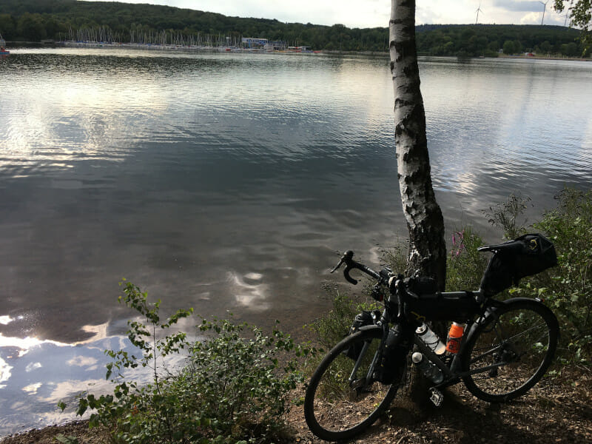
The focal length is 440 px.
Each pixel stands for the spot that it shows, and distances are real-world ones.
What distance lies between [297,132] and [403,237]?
16.0m

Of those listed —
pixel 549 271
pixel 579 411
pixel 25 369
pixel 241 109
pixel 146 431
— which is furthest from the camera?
pixel 241 109

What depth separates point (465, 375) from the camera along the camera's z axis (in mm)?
3938

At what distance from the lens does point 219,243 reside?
11.8 meters

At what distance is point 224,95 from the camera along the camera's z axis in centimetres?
4231

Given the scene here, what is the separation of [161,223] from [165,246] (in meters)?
1.88

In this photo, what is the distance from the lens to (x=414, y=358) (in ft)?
12.4

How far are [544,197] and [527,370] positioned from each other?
43.3 ft

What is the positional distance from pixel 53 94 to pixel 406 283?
137 ft

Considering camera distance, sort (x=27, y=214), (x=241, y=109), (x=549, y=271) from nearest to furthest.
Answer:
(x=549, y=271) < (x=27, y=214) < (x=241, y=109)

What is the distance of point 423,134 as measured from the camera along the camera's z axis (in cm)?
426

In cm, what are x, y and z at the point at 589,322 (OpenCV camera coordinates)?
(276, 94, 415)

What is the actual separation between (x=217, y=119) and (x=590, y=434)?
2885cm

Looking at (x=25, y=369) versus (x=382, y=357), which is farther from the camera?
(x=25, y=369)

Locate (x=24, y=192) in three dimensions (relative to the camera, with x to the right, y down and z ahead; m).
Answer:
(-9.43, -1.01, 15.30)

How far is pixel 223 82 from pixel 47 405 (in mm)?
52505

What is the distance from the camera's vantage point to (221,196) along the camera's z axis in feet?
52.1

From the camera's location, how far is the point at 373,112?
114ft

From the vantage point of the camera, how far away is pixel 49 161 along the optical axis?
62.6 ft

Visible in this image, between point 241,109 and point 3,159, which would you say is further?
point 241,109

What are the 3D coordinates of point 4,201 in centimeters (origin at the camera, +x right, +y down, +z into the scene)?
(-948, -66, 1434)

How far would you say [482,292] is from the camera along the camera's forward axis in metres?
3.75

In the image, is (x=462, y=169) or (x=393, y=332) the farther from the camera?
(x=462, y=169)
